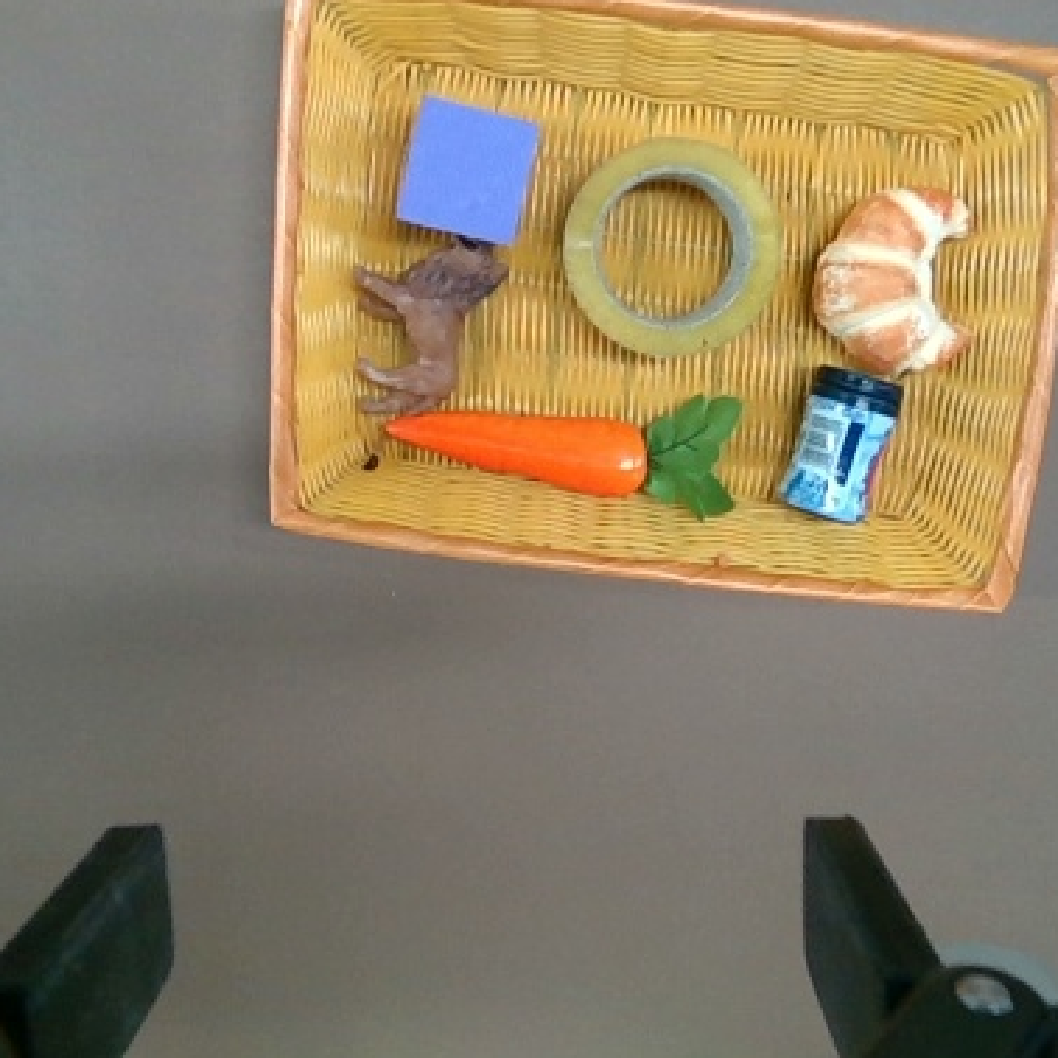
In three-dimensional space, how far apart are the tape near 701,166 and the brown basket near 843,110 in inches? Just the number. 3.7
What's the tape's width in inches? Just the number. 4.3
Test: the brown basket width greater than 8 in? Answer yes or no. Yes.
